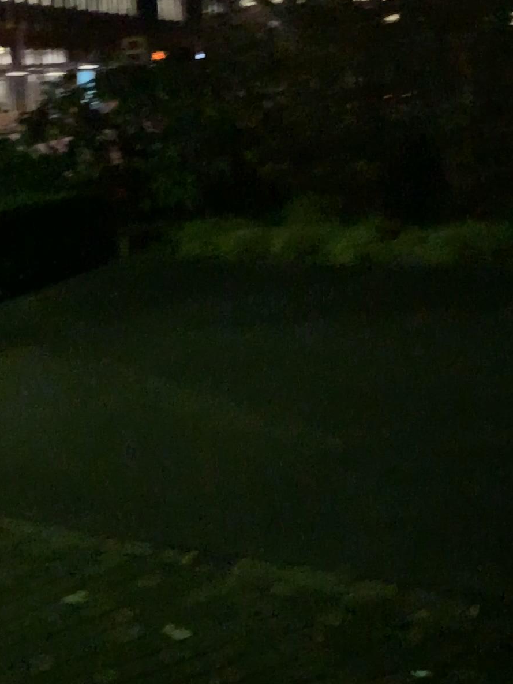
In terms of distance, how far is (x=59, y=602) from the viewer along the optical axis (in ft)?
9.33

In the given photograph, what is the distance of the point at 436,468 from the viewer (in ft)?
12.4

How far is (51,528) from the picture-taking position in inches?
133

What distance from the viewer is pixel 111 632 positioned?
266cm

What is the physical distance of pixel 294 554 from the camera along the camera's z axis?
10.2 ft

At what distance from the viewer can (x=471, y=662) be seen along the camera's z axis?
245cm

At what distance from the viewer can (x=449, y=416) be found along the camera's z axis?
4.40 metres

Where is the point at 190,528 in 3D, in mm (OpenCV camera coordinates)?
(-244, 683, 3332)

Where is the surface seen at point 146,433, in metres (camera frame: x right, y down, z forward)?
(-0.52, 0.44, 4.37)

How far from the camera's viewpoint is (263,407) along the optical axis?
467 cm

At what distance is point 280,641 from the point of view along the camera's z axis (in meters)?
2.59
